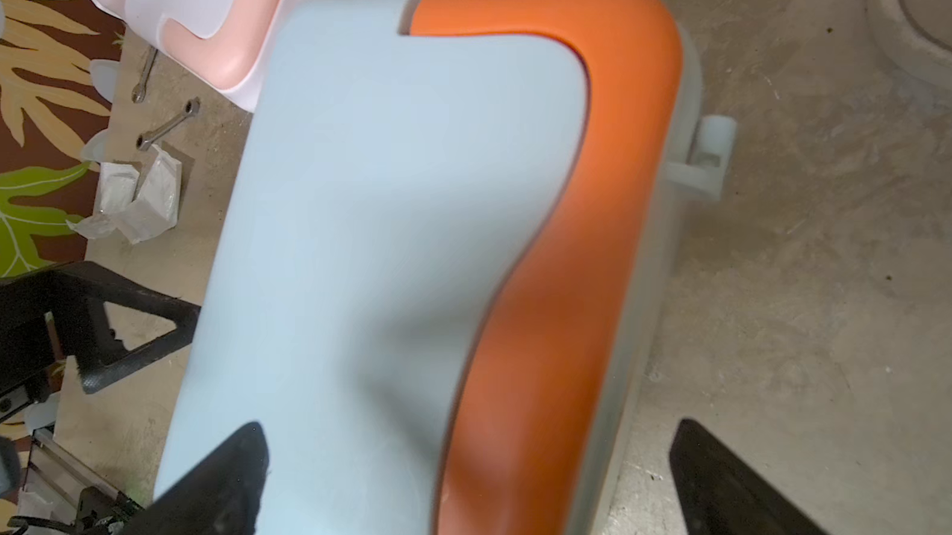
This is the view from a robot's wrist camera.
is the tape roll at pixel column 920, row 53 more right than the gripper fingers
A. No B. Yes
B
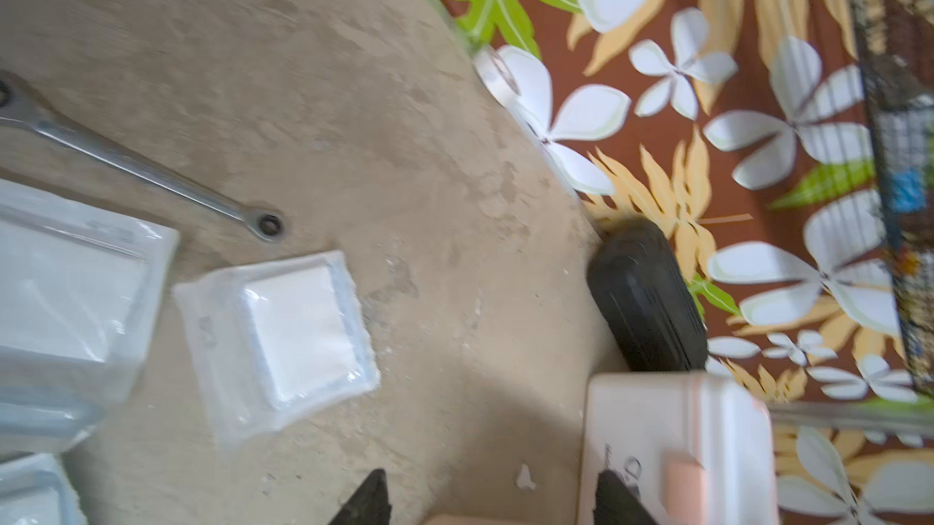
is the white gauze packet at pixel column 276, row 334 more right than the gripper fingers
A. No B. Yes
A
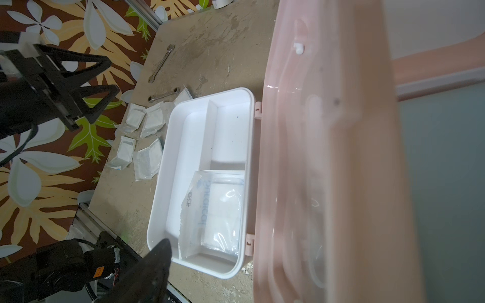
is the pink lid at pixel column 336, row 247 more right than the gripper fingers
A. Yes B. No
A
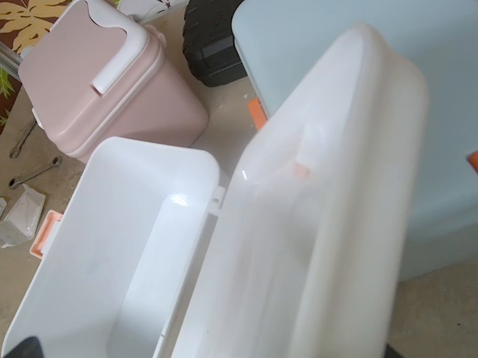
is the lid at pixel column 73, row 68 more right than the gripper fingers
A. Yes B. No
B
